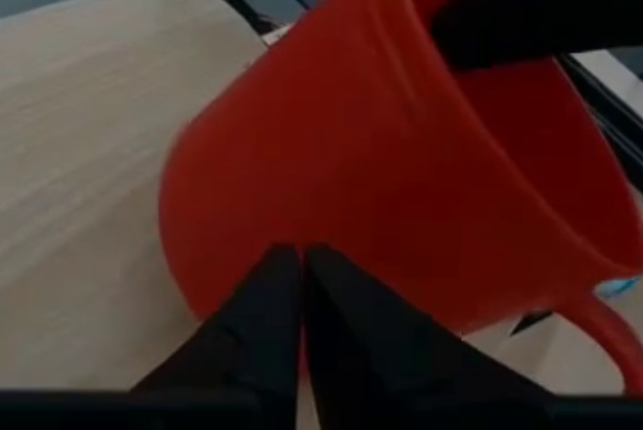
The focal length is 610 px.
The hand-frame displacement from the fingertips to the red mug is 0.021 meters to the right, 0.019 meters up and 0.008 meters forward.
